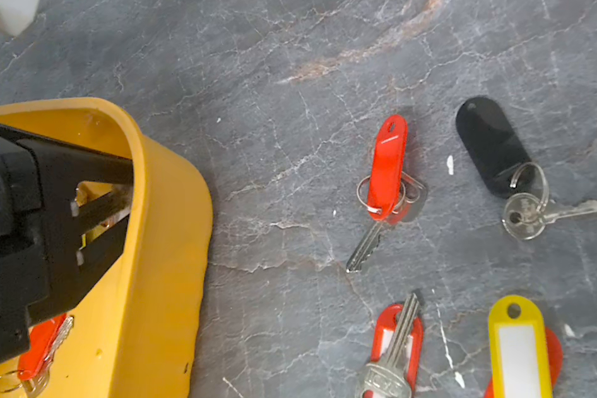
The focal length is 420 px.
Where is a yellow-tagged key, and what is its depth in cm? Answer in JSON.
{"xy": [515, 319], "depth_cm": 17.5}
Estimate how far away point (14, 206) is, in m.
0.150
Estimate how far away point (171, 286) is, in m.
0.203
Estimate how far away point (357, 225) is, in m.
0.214
